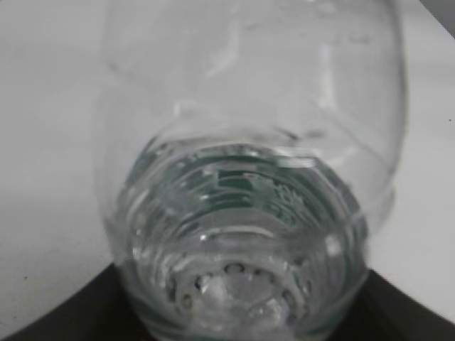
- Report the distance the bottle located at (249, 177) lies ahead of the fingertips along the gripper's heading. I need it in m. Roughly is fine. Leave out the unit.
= 0.09
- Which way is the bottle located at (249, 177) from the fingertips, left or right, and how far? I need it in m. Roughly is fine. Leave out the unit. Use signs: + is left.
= -0.01
